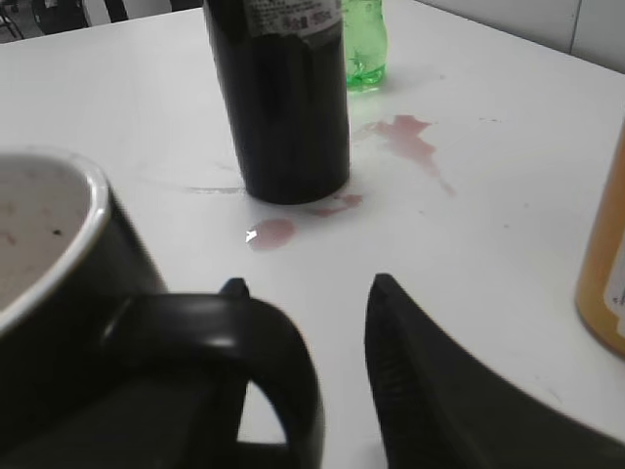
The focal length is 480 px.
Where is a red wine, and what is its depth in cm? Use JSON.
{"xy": [278, 51], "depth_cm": 18.8}
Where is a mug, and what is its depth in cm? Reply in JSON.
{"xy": [94, 327], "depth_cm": 7.6}
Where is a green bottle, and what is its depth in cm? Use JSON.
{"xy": [365, 39], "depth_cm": 33.1}
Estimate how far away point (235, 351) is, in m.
0.078
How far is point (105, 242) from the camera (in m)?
0.080
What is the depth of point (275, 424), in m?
0.142
